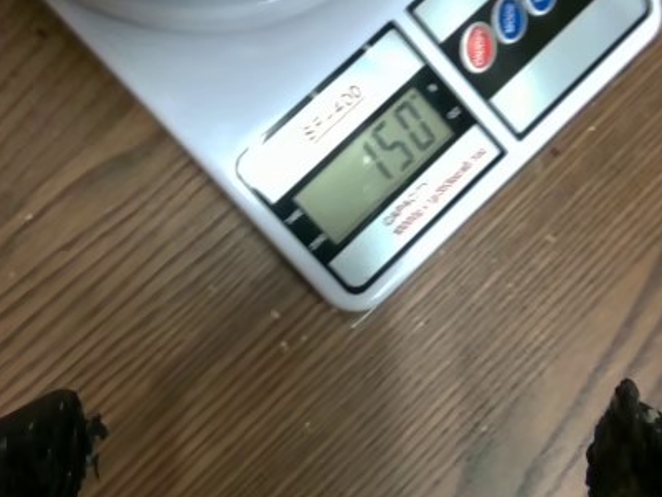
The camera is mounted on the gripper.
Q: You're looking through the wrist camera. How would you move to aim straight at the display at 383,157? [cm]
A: right: 1.0 and up: 2.0
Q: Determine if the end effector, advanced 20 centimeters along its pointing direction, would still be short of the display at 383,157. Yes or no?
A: No.
